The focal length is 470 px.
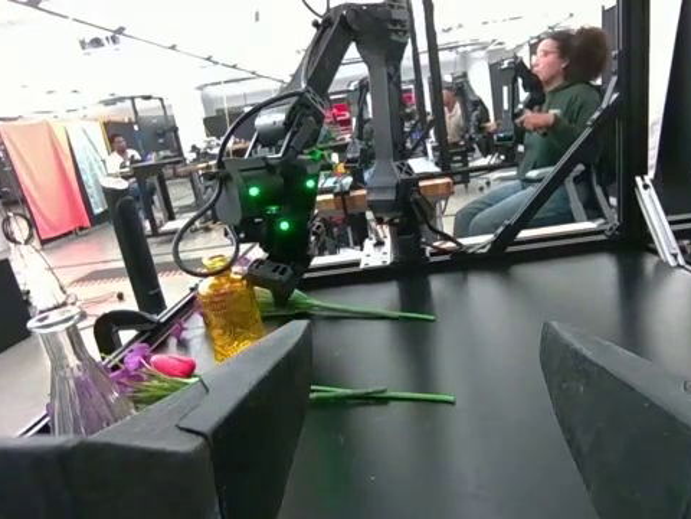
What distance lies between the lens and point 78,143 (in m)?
4.602

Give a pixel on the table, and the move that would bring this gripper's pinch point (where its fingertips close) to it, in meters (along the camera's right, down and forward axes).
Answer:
(503,346), offset (0.148, 0.073, 0.377)

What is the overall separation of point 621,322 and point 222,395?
52.5 cm

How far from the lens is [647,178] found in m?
0.675

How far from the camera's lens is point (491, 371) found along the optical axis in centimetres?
44.4

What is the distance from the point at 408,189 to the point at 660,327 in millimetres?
396

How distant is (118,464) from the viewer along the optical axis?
0.140 ft

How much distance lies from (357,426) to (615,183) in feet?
2.071

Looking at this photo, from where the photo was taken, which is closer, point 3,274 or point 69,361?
point 69,361

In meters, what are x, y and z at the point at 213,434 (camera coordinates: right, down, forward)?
(-0.017, 0.022, 0.061)

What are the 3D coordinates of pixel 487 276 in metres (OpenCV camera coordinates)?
(0.215, 0.025, 0.688)

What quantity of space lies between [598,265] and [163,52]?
494.6 cm

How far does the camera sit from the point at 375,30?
655 millimetres

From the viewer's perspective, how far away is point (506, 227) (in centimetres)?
73.6

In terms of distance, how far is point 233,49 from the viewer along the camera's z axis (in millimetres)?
4593

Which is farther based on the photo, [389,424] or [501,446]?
[389,424]

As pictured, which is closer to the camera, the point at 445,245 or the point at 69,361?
the point at 69,361

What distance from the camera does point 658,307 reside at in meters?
0.498
